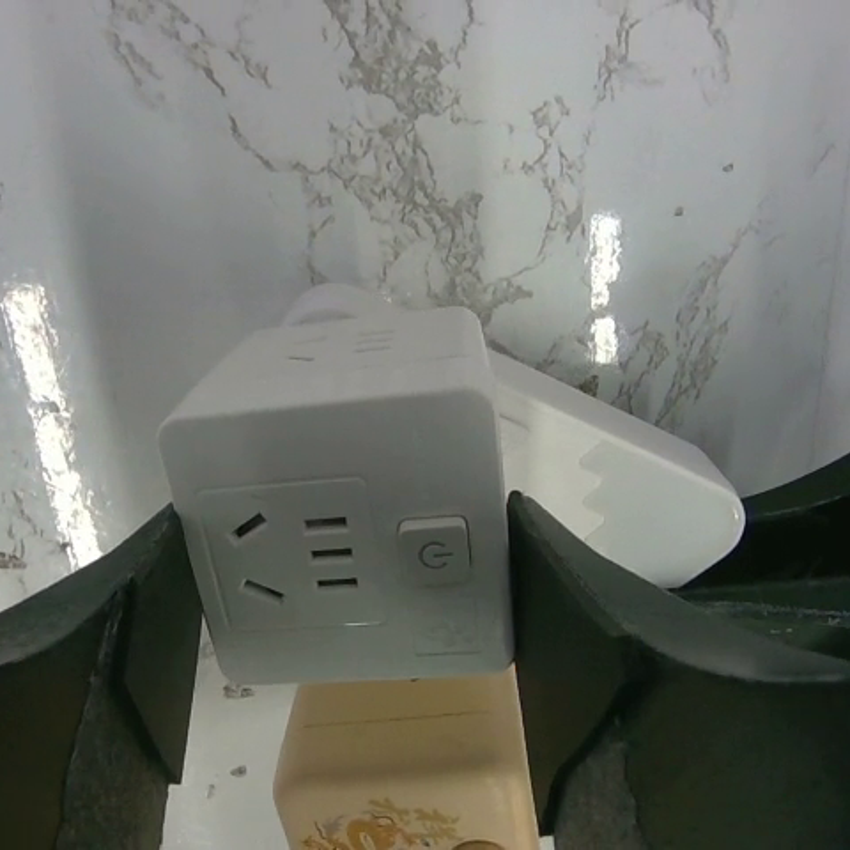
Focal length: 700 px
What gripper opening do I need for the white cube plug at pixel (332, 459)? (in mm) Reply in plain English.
A gripper closing on the white cube plug at pixel (332, 459) needs an opening of about 56 mm.
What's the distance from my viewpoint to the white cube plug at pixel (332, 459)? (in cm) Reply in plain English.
The white cube plug at pixel (332, 459) has a depth from the camera of 11.8 cm.
